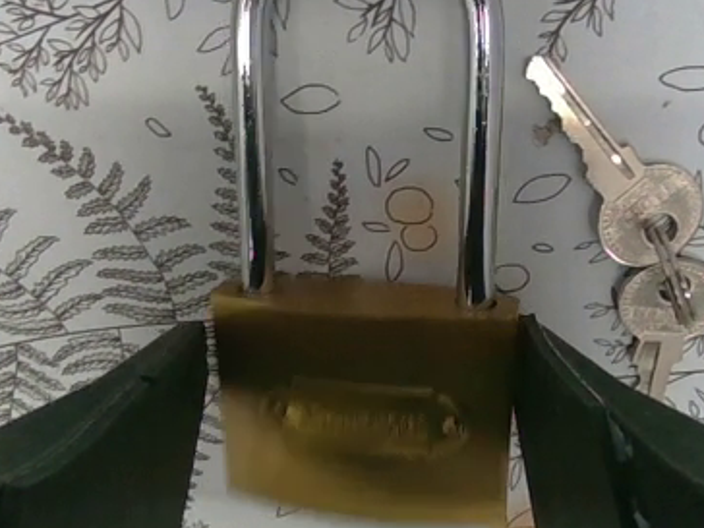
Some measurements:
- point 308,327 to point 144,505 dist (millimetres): 43
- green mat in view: No
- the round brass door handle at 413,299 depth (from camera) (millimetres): Can't see any round brass door handle
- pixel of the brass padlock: 366,420
